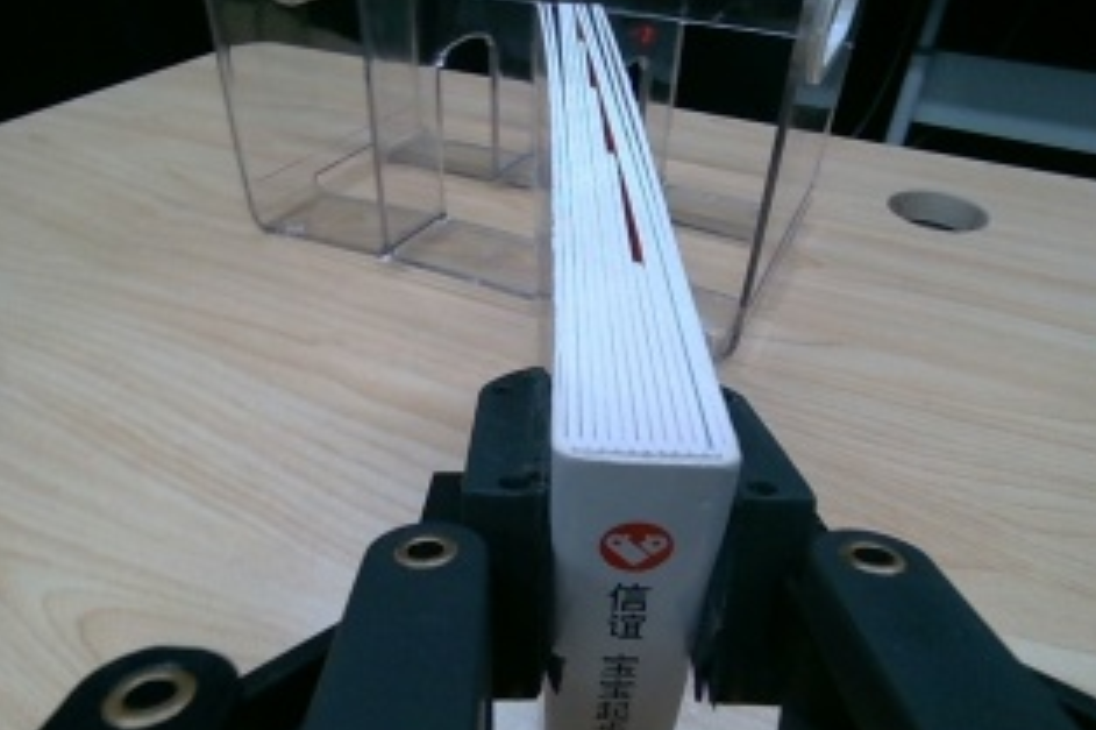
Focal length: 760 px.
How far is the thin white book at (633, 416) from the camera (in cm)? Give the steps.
Actual span ≈ 1.7 cm
Endpoints: (553, 417), (727, 416)
Span in pixels = √((727 - 553)² + (417 - 416)²) = 174 px
Depth = focal length · actual span / span in pixels = 760 · 1.7 / 174 = 7.4 cm
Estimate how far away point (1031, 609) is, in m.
0.21
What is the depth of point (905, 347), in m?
0.30
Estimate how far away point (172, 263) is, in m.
0.35
